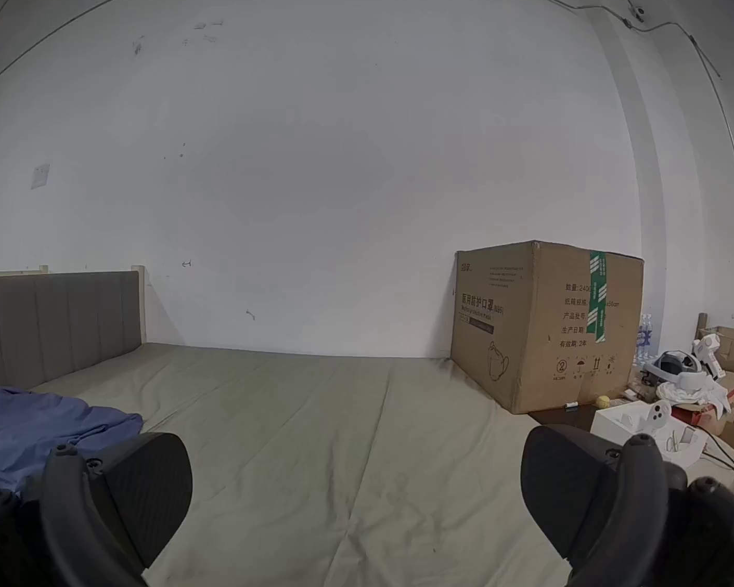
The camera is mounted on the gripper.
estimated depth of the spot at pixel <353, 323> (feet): 4.3
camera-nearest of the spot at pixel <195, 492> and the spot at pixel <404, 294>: spot at pixel <195, 492>
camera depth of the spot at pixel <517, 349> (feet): 2.6
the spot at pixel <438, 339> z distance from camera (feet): 4.5
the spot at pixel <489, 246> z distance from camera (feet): 4.4
